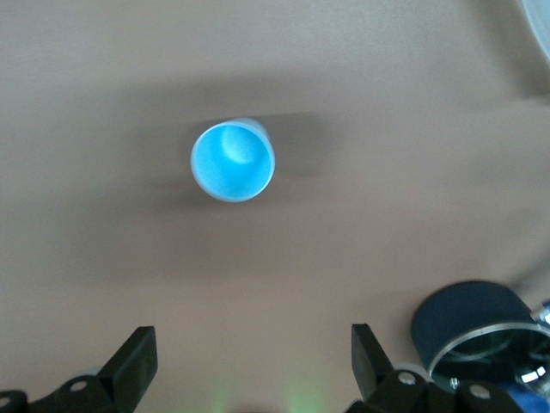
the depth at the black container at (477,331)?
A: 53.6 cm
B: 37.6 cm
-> B: 37.6 cm
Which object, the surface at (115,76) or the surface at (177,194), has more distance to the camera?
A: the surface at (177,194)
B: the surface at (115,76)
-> A: the surface at (177,194)
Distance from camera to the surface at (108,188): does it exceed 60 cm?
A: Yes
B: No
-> B: No
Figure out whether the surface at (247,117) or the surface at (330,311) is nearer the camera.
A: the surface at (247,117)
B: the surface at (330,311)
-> A: the surface at (247,117)
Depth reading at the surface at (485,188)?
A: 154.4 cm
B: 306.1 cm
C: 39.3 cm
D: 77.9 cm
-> C: 39.3 cm
